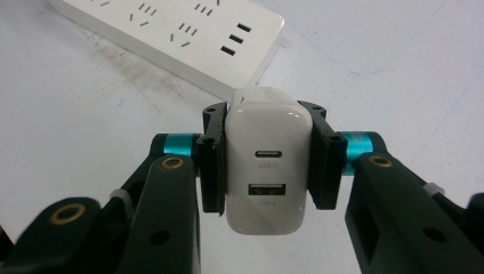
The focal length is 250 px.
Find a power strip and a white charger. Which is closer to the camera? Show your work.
Power strip: pixel (207, 39), depth ~ 20.9 cm
White charger: pixel (267, 122), depth ~ 8.8 cm
Comparison: 8.8 < 20.9
Closer to the camera: white charger
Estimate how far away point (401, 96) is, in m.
0.23
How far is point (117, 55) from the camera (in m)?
0.23
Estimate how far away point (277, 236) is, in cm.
19.1
